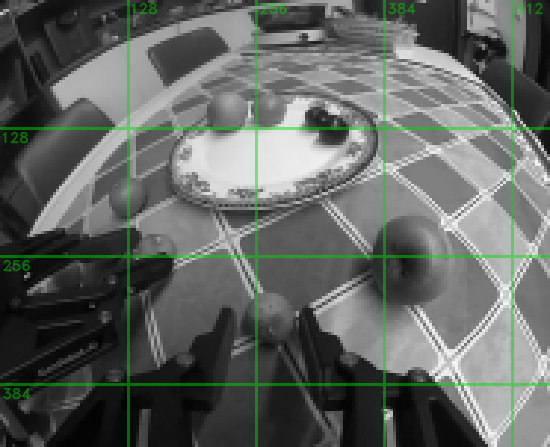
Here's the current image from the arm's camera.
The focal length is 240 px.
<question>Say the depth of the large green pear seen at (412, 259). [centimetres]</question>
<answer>10.3 cm</answer>
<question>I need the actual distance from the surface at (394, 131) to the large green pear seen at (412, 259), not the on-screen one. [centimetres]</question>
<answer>19.4 cm</answer>
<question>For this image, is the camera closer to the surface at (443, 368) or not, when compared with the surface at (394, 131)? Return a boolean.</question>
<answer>true</answer>
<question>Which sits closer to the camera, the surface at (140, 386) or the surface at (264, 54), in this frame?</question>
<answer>the surface at (140, 386)</answer>
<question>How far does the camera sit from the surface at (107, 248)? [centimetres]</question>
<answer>14.4 cm</answer>
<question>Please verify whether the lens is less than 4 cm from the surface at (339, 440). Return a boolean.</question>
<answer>false</answer>
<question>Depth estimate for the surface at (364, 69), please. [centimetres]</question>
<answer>39.5 cm</answer>
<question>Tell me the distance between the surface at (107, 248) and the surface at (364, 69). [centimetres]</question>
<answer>51.5 cm</answer>
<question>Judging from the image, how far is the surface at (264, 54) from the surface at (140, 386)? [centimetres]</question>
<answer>74.8 cm</answer>
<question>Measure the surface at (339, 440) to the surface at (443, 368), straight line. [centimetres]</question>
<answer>7.2 cm</answer>
